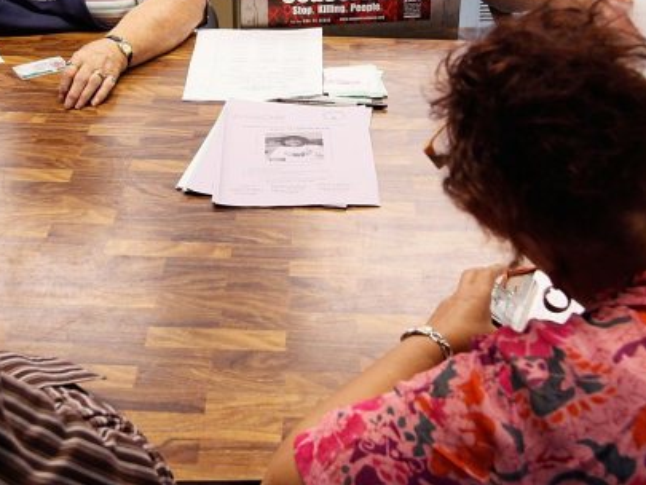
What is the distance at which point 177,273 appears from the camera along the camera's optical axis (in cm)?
140

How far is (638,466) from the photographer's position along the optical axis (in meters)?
0.85

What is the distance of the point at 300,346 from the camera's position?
4.19 feet

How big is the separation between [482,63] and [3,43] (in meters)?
1.37

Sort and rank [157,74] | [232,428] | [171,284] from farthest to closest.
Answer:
[157,74] → [171,284] → [232,428]

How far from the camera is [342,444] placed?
3.24 ft

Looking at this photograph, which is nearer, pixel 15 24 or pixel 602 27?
pixel 602 27

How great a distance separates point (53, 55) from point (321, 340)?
1005 mm

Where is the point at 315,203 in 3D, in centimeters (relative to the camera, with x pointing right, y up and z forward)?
(-1, 6, 155)

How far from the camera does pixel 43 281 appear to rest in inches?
53.9

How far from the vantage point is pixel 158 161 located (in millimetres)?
1652

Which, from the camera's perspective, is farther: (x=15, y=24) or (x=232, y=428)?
(x=15, y=24)

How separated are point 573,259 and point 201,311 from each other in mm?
539

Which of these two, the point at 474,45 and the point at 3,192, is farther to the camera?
the point at 3,192

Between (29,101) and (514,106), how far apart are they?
3.81 feet

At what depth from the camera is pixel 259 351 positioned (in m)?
1.27

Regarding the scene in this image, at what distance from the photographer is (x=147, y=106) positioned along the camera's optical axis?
183cm

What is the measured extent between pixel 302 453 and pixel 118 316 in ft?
1.30

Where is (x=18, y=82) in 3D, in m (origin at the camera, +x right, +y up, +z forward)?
(-0.56, 0.29, 1.89)

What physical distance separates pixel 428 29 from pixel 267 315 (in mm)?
1002

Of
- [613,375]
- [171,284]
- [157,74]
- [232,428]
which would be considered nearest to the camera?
[613,375]

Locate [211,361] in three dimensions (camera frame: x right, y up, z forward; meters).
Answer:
(-0.13, -0.14, 1.25)

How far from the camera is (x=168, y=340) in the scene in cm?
128
